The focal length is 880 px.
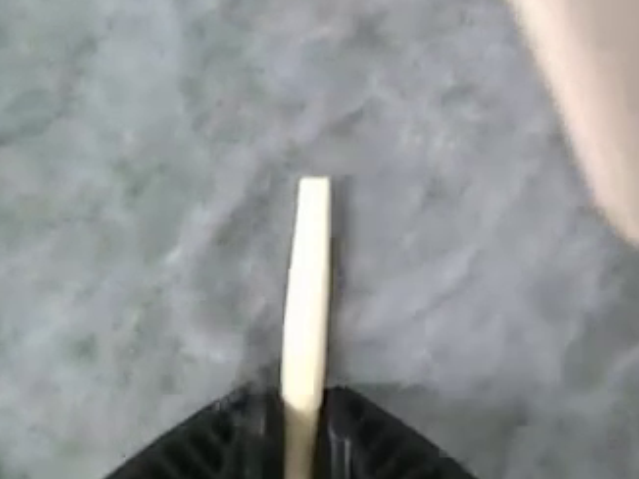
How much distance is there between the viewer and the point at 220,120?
12.1 cm

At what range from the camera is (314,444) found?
0.12 m

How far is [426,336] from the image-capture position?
0.13m

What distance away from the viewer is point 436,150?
0.409 feet

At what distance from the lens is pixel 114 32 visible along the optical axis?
118 mm

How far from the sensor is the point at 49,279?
12.1cm

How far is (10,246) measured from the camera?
0.395 ft

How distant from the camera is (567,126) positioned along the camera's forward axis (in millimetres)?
126

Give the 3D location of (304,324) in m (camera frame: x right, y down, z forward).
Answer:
(-0.002, 0.012, 0.124)

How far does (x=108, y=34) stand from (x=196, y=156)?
0.063ft

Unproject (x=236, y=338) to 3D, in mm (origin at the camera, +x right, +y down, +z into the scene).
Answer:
(-12, 14, 125)

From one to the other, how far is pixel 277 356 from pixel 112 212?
3.0 centimetres

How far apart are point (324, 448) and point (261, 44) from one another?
0.179 ft

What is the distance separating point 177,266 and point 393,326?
0.03 meters
